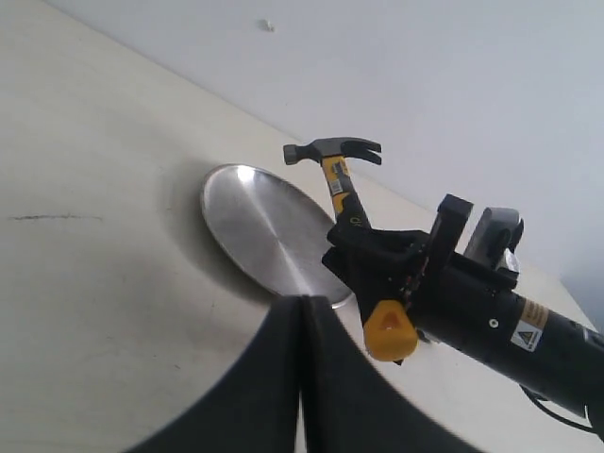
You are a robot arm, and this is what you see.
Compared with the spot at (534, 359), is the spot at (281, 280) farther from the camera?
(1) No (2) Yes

(2) Yes

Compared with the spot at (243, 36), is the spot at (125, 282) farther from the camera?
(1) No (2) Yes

(1) No

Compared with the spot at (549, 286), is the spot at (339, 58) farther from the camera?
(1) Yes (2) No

(2) No

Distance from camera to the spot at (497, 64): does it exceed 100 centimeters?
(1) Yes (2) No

(2) No

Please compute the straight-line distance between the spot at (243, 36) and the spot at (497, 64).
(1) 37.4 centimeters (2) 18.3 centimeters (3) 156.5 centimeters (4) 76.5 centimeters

(1) 37.4 centimeters

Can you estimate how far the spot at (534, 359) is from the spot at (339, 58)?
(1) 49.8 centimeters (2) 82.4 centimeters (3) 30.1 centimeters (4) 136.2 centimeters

(1) 49.8 centimeters

